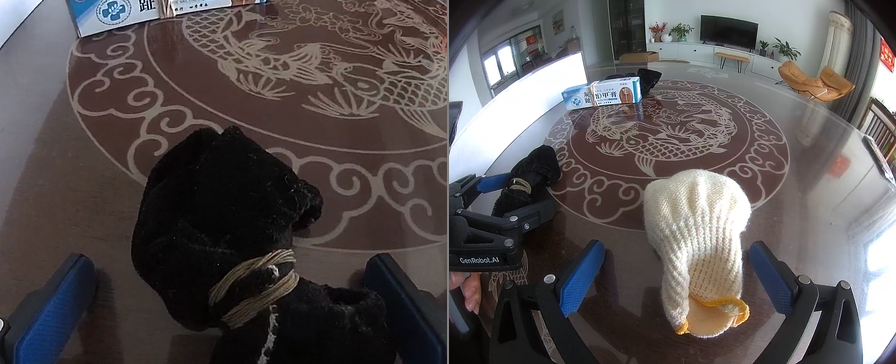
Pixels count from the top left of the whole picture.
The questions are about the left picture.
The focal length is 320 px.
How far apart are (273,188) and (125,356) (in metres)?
0.08

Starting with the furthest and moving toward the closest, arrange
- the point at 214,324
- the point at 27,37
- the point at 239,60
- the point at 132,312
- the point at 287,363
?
the point at 27,37 → the point at 239,60 → the point at 132,312 → the point at 214,324 → the point at 287,363

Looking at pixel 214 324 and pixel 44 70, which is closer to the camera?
pixel 214 324

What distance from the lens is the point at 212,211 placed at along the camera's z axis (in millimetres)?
99

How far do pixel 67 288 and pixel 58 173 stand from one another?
2.91 inches

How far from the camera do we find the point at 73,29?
0.722 ft

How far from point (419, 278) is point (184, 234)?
0.330ft

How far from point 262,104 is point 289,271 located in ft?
0.34

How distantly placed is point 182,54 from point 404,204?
0.15 meters

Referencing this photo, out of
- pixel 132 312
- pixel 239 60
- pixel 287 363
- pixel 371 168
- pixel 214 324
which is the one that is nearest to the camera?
pixel 287 363

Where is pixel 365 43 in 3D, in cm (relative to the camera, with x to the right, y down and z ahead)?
(10.2, -9.8, 20.1)

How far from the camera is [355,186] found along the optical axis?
0.14 meters

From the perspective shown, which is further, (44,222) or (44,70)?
(44,70)

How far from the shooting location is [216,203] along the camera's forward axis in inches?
3.93

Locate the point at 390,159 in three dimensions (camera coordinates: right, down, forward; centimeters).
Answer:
(8.4, -1.0, 14.7)

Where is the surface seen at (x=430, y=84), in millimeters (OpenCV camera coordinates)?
(141, -64, 179)

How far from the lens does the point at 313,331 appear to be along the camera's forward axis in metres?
0.07

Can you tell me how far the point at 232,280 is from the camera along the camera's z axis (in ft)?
0.28

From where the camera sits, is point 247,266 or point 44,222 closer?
point 247,266

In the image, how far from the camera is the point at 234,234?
3.69 inches

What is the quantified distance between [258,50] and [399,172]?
11.4cm

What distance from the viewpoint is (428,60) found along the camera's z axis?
0.19 m

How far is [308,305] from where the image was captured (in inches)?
3.09
